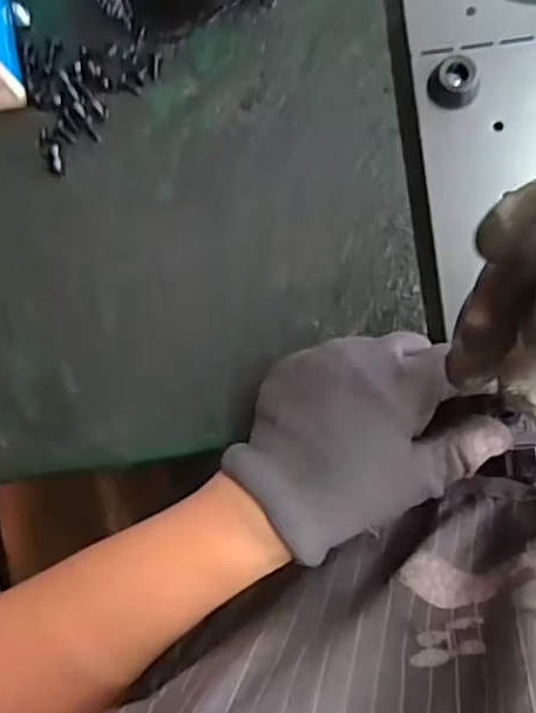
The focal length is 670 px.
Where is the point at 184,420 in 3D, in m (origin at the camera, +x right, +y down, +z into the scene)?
(-0.044, 0.034, 0.357)

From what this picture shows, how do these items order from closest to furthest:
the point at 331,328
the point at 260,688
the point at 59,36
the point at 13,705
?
1. the point at 260,688
2. the point at 13,705
3. the point at 331,328
4. the point at 59,36

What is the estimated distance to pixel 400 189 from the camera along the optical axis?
0.357 meters

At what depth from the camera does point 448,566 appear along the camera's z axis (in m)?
0.339

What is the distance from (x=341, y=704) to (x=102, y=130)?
0.311m

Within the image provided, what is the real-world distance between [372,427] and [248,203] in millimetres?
151

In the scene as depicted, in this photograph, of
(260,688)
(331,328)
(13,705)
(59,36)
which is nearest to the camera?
(260,688)

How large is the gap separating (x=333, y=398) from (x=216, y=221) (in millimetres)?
132

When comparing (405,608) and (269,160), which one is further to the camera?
(269,160)

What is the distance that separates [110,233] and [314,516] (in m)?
0.191

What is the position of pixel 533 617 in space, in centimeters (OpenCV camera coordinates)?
(10.3, 10.1, 25.3)

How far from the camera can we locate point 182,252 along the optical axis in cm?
36.3

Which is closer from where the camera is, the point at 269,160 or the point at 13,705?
the point at 13,705

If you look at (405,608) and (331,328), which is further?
(331,328)

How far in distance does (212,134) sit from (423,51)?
4.70 inches

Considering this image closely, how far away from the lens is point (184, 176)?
368mm

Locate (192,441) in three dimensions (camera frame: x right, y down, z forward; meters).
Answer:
(-0.040, 0.045, 0.357)

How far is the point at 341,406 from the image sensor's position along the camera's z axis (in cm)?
28.0

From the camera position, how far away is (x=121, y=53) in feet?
1.240

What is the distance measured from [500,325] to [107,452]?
0.227 metres

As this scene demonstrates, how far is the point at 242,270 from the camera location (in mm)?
357

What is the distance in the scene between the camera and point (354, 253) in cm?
35.7

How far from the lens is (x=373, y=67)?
14.36 inches
